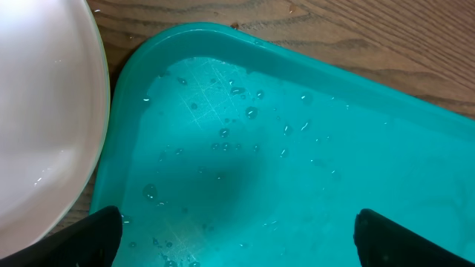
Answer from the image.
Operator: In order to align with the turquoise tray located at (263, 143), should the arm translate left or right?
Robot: Looks like right.
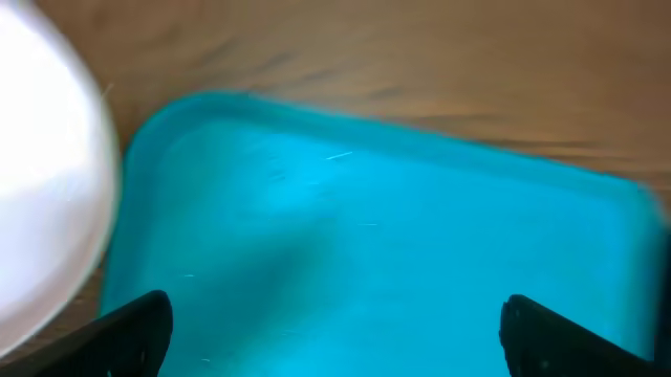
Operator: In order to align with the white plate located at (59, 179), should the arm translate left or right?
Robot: Looks like left.
